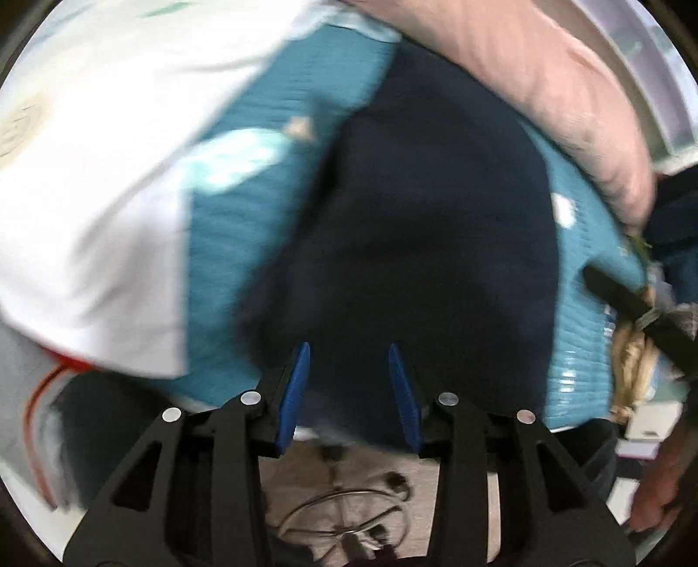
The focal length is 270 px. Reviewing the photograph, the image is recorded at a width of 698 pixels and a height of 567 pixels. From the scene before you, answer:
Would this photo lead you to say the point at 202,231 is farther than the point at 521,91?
No

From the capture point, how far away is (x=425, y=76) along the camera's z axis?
1.076ft

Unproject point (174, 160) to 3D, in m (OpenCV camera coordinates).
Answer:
(-0.171, -0.118, 0.201)

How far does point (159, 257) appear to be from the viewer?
0.681ft

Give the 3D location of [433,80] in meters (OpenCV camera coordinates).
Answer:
(0.136, -0.324, 0.328)

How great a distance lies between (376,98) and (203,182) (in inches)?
9.72

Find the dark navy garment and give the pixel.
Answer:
[415,218]

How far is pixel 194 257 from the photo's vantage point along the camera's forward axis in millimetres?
227

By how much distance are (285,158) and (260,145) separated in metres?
0.036

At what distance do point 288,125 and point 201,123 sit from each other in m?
0.106

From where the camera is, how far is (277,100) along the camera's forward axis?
0.282 m

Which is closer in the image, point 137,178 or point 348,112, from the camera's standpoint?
point 137,178

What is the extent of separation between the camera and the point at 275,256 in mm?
245

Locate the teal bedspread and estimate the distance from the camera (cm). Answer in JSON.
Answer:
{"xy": [244, 218], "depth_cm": 25.0}

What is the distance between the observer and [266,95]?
0.279 metres

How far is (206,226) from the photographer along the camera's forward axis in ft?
0.774

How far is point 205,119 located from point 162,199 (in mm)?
100

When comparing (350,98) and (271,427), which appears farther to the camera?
(350,98)

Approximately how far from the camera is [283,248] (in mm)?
248
